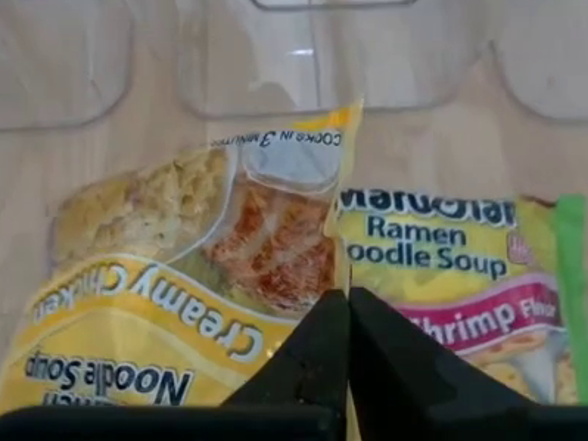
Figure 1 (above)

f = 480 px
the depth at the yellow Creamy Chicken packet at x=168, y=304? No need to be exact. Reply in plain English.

The yellow Creamy Chicken packet at x=168, y=304 appears at a camera distance of 12 cm.

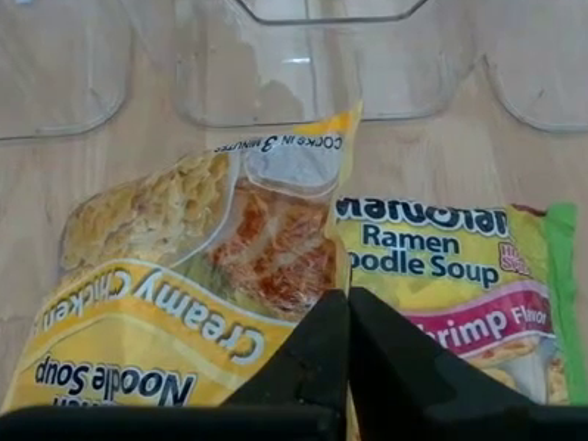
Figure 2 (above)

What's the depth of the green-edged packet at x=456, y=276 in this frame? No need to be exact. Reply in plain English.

The distance from the camera to the green-edged packet at x=456, y=276 is 17 cm.

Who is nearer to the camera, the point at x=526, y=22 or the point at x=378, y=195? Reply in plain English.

Checking the point at x=526, y=22 against the point at x=378, y=195, the one with less depth is the point at x=378, y=195.

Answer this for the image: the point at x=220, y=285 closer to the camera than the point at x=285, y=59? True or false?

true

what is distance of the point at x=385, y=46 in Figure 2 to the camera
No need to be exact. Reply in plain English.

Seen from the camera, the point at x=385, y=46 in Figure 2 lies at a depth of 26 cm.

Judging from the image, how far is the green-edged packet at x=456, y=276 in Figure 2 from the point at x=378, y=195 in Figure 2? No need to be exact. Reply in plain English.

The actual distance between the green-edged packet at x=456, y=276 in Figure 2 and the point at x=378, y=195 in Figure 2 is close to 6 cm.

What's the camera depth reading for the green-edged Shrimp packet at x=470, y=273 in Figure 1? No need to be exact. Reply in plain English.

The green-edged Shrimp packet at x=470, y=273 in Figure 1 has a depth from the camera of 16 cm.

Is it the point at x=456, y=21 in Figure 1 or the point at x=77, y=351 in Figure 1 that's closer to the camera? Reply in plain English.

Comparing the point at x=456, y=21 in Figure 1 with the point at x=77, y=351 in Figure 1, the nearer to the camera is the point at x=77, y=351 in Figure 1.

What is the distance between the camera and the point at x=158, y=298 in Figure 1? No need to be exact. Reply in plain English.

The point at x=158, y=298 in Figure 1 appears at a camera distance of 12 cm.

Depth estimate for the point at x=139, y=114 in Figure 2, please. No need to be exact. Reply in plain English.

Relative to the camera, the point at x=139, y=114 in Figure 2 sits at a depth of 24 cm.

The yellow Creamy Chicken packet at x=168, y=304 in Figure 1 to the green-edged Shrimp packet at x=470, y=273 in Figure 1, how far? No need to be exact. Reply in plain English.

The yellow Creamy Chicken packet at x=168, y=304 in Figure 1 and the green-edged Shrimp packet at x=470, y=273 in Figure 1 are 10 cm apart.

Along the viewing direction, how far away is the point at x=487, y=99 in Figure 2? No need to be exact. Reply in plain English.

In camera coordinates, the point at x=487, y=99 in Figure 2 has a depth of 24 cm.

